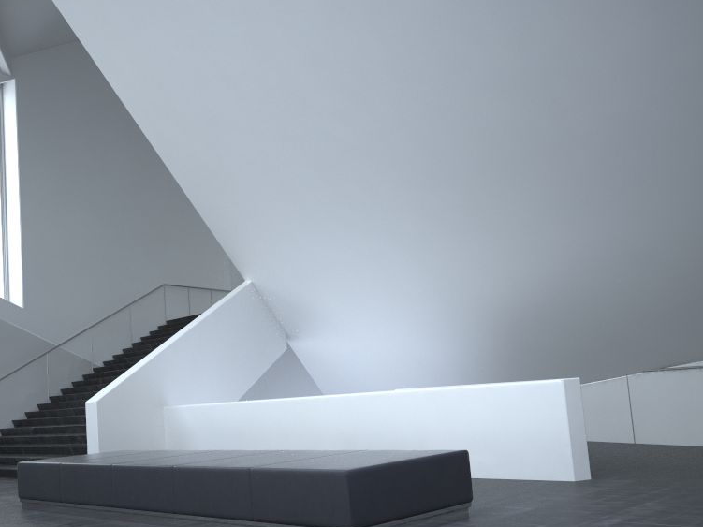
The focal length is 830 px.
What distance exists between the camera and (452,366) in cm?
1627

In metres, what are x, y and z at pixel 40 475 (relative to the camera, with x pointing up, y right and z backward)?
(-2.49, -3.65, -9.51)

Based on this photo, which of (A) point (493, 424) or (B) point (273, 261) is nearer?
(A) point (493, 424)

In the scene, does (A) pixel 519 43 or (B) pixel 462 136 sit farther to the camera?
(B) pixel 462 136

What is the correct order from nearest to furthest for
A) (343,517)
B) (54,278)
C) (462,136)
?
1. (343,517)
2. (462,136)
3. (54,278)

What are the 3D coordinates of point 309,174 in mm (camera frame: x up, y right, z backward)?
(1437, -686, -13476)

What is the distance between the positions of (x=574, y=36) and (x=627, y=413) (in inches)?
267

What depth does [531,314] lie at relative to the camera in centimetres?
1318

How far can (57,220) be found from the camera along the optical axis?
21.3m

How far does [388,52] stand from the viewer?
10199 millimetres

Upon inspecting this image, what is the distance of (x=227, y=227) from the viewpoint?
55.6 feet

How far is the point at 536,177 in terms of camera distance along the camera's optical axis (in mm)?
10540

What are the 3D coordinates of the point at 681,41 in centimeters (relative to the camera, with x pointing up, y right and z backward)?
(206, 307, -794)

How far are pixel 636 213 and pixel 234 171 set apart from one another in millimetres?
7306

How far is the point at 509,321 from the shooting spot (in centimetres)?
1371

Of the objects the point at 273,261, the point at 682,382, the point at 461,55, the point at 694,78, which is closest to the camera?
the point at 694,78

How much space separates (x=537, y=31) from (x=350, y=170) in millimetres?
4539

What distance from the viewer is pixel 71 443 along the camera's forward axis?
615 inches

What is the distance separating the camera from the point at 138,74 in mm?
13931

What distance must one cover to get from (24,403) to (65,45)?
9.80 m

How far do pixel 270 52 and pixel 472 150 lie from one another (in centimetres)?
310

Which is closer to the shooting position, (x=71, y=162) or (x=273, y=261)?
(x=273, y=261)

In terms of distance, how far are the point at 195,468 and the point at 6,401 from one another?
44.7 feet
